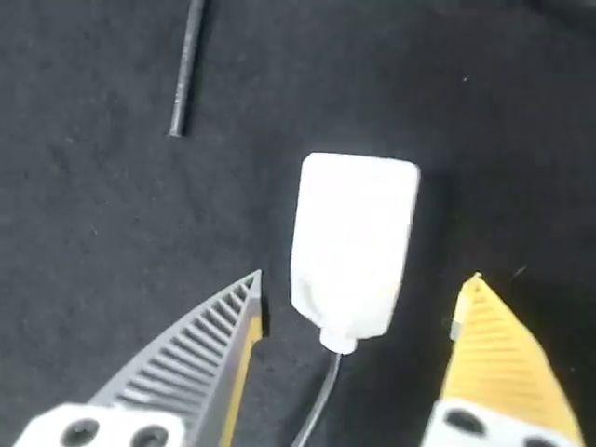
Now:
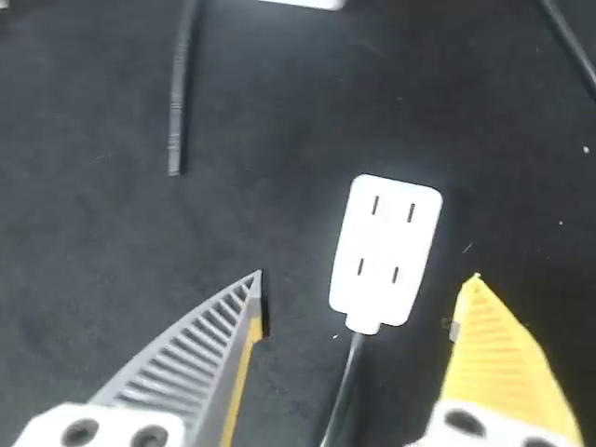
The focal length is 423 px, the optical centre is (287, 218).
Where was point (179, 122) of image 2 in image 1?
[185, 71]
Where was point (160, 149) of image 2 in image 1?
[158, 101]
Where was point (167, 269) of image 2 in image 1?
[152, 247]
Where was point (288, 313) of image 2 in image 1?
[292, 314]
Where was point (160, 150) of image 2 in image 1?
[158, 102]
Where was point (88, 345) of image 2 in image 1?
[47, 327]
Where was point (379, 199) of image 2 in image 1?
moved
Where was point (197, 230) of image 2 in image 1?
[194, 205]
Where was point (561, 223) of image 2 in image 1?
out of view
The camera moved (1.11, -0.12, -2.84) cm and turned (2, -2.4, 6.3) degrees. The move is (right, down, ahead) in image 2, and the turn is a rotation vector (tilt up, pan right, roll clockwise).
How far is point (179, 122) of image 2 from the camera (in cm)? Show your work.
Same point in image 1: (185, 71)
Lens distortion: small
Without the rotation = (185, 71) rotated by (-2, 2.4, -6.3) degrees = (190, 99)
Disparity in y = 99 - 122 = -23 px
Pixels from centre = 99 - 218 = -119 px
Depth = (focal length × move down - pixels from centre × move ahead) / disparity = (423 × (-0.12) - (-119) × (-2.84)) / (-23) = (-50.76 - 337.96) / (-23) = -388.72 / (-23) = 16.9 cm
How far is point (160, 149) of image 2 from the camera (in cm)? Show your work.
Same point in image 1: (158, 101)
Lens distortion: small
Without the rotation = (158, 101) rotated by (-2, 2.4, -6.3) degrees = (167, 132)
Disparity in y = 132 - 149 = -17 px
Pixels from centre = 132 - 218 = -86 px
Depth = (focal length × move down - pixels from centre × move ahead) / disparity = (423 × (-0.12) - (-86) × (-2.84)) / (-17) = (-50.76 - 244.24) / (-17) = -295 / (-17) = 17.4 cm
